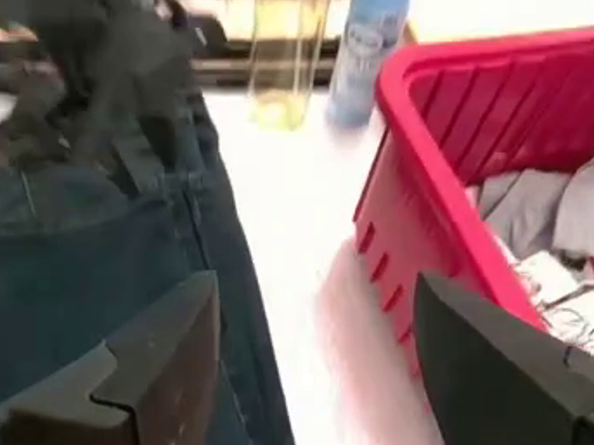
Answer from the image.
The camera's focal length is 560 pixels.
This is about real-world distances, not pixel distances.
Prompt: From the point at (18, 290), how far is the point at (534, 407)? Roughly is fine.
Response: 491 millimeters

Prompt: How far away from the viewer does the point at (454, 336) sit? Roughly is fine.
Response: 88 millimeters

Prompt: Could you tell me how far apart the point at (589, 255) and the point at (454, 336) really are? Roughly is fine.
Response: 512 millimeters

